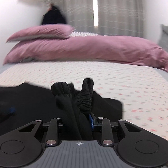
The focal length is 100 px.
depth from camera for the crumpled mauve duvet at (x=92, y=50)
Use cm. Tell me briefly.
The crumpled mauve duvet at (x=92, y=50) is at a depth of 64.8 cm.

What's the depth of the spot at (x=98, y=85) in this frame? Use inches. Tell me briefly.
In this image, the depth of the spot at (x=98, y=85) is roughly 15.2 in.

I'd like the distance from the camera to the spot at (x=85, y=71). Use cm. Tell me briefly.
The range from the camera to the spot at (x=85, y=71) is 52.3 cm.

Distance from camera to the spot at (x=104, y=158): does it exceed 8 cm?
no

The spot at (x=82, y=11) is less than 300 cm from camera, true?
yes

